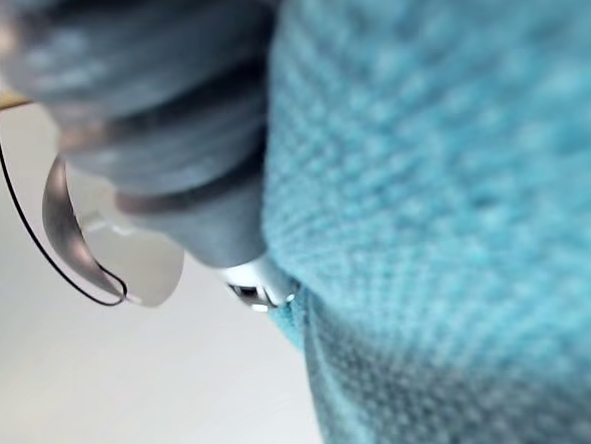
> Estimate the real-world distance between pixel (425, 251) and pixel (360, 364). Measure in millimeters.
It comes to 30 mm.
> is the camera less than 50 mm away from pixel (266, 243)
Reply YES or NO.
NO
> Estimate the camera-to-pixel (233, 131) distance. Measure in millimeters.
Pixel (233, 131) sits about 71 mm away.
